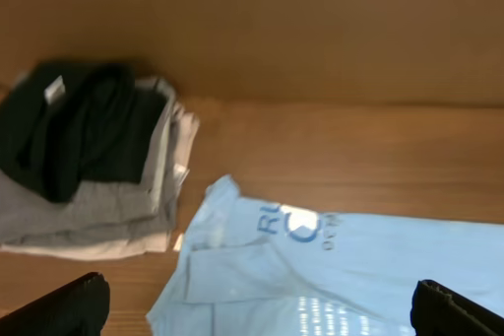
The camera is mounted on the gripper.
<question>Compute the depth of the black garment seen at (71, 141) in camera coordinates. Round it.</question>
<answer>Approx. 0.41 meters.</answer>
<question>the black garment seen at (71, 141) how wide
Round it.</question>
<answer>Approx. 0.19 meters.</answer>
